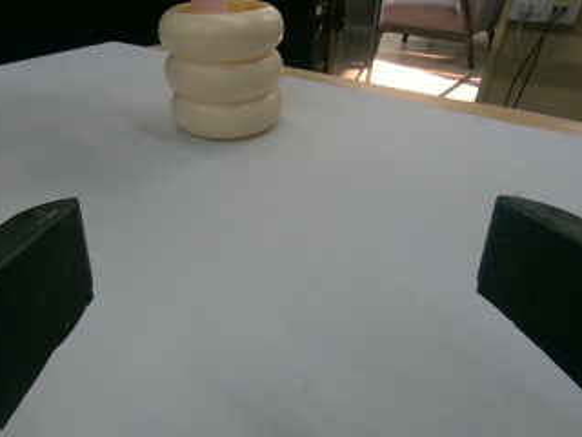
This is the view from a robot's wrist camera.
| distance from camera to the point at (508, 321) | 18.7 cm |
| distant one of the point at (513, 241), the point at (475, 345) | the point at (475, 345) |
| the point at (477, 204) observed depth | 26.6 cm |
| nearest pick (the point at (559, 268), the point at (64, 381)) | the point at (559, 268) |
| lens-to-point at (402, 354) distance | 17.1 cm |
